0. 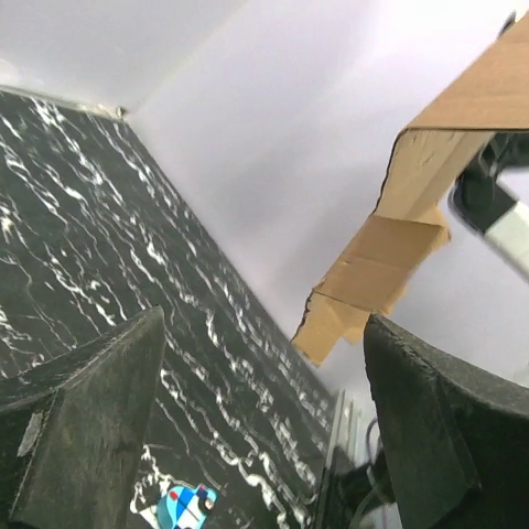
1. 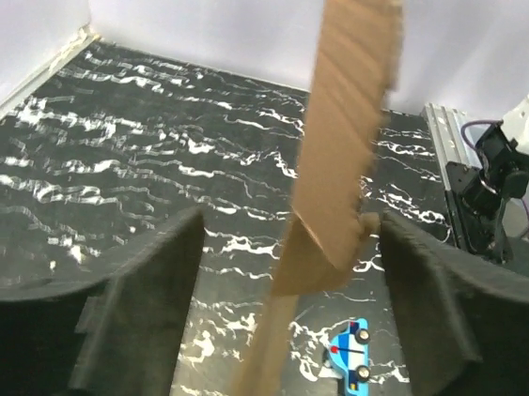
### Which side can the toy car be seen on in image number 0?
left

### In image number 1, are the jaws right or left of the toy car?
left

